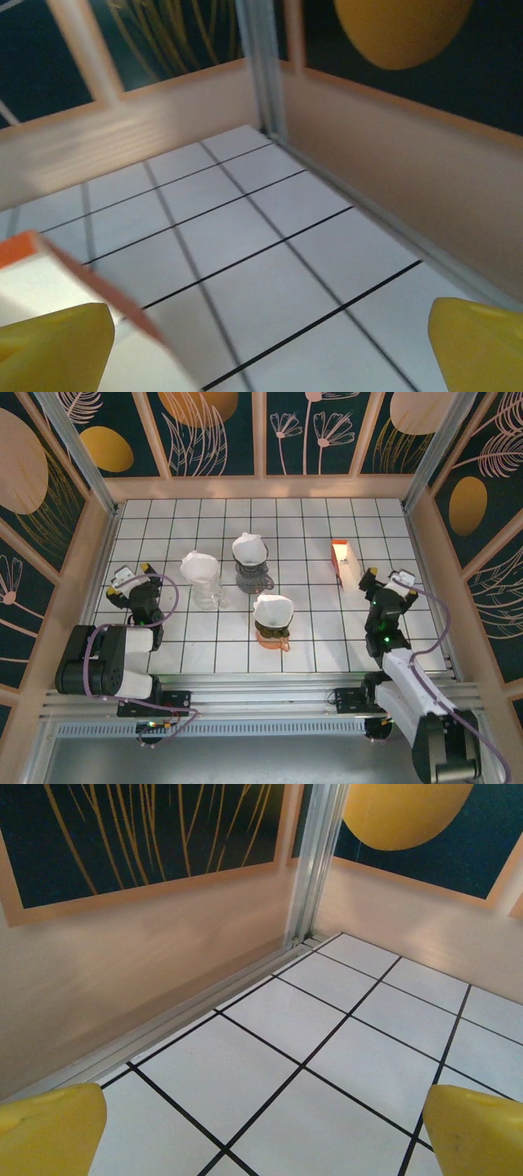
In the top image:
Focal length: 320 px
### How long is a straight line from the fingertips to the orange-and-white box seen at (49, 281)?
around 0.189 meters

